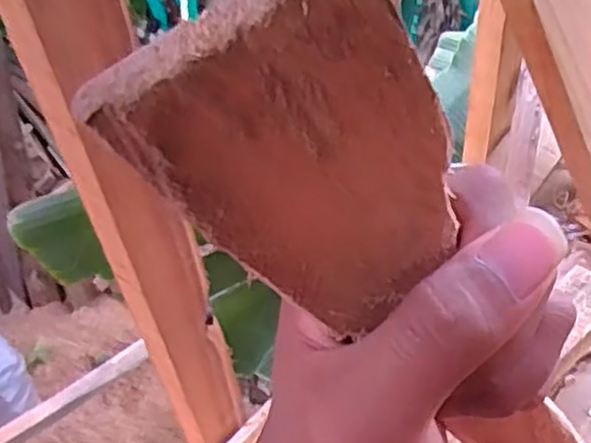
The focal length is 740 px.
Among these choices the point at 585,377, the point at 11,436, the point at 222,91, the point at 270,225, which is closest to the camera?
the point at 222,91

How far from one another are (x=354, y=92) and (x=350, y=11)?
0.015 metres

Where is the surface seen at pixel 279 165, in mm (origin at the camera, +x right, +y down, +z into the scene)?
(-2, -10, 129)

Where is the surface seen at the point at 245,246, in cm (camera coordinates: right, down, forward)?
(-0.9, 0.5, 13.8)

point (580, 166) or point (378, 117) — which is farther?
point (580, 166)

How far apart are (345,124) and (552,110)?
531mm

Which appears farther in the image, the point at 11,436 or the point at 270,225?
the point at 11,436

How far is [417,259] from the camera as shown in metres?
0.161

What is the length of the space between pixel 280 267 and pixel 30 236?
789 millimetres

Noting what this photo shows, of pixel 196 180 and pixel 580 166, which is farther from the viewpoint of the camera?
pixel 580 166

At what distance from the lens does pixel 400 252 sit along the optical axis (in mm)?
158

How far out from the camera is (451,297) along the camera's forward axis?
0.149 meters

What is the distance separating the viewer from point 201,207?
0.127 m

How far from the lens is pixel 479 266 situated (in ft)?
0.503

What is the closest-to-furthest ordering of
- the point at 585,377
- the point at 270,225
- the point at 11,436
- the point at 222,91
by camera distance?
the point at 222,91, the point at 270,225, the point at 585,377, the point at 11,436

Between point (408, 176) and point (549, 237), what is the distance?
0.035m

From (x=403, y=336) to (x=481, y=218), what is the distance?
3.5 cm

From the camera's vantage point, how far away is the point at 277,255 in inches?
5.63

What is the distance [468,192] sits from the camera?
0.544 ft

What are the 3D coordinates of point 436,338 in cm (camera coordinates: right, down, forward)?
(2.9, 2.4, 14.7)

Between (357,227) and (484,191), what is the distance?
1.46 inches

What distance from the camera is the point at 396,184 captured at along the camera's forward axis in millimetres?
145

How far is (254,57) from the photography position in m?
0.114
